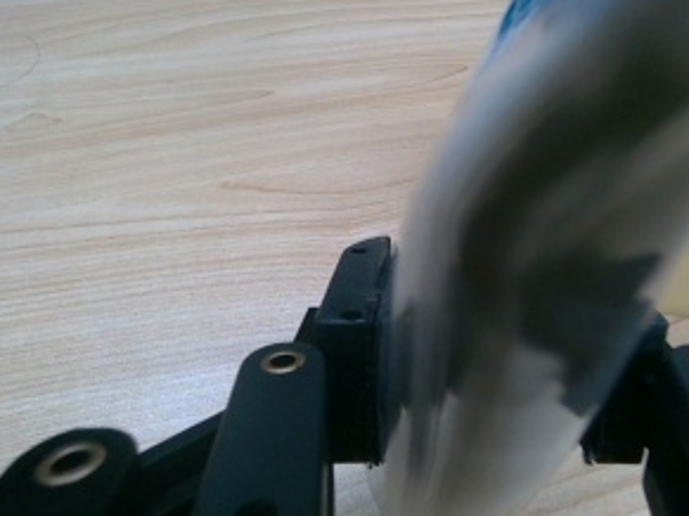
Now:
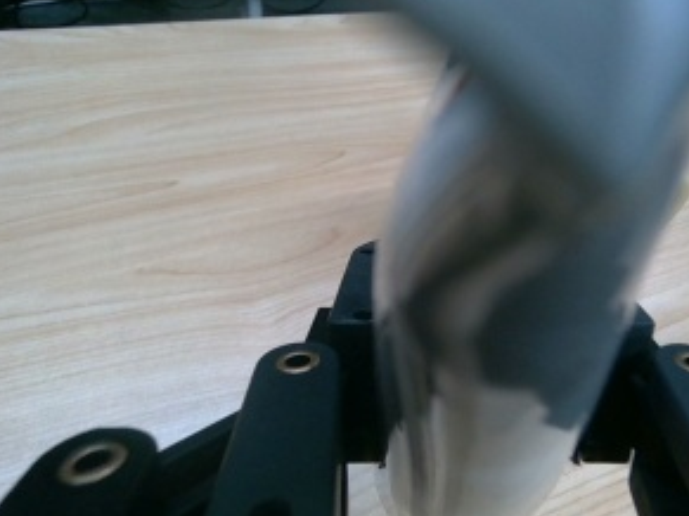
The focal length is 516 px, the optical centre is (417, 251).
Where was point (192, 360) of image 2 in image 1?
[274, 291]
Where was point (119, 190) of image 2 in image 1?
[210, 98]
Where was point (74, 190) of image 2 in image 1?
[163, 96]
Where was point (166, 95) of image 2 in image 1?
[269, 3]
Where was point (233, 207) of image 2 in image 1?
[333, 121]
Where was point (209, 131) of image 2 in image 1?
[312, 40]
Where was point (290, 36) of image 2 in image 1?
out of view
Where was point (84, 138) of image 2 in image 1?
[179, 44]
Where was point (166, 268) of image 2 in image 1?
[254, 184]
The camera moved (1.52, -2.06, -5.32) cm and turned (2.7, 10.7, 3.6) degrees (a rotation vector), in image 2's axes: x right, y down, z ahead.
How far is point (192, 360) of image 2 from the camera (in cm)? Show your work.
Match in image 1: (274, 291)
Lens distortion: small
Corrected for the turn = (274, 291) rotated by (-2.7, -10.7, -3.6) degrees = (166, 332)
Shift in y = 332 - 360 = -28 px
Pixels from centre = 332 - 251 = 81 px
Depth = (focal length × move down - pixels from centre × move ahead) / shift = (516 × (-2.06) - 81 × (-5.32)) / (-28) = (-1062.96 - (-430.92)) / (-28) = -632.04 / (-28) = 22.6 cm
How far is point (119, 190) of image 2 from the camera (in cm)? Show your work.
Match in image 1: (210, 98)
Lens distortion: small
Corrected for the turn = (210, 98) rotated by (-2.7, -10.7, -3.6) degrees = (82, 128)
Shift in y = 128 - 190 = -62 px
Pixels from centre = 128 - 251 = -123 px
Depth = (focal length × move down - pixels from centre × move ahead) / shift = (516 × (-2.06) - (-123) × (-5.32)) / (-62) = (-1062.96 - 654.36) / (-62) = -1717.32 / (-62) = 27.7 cm
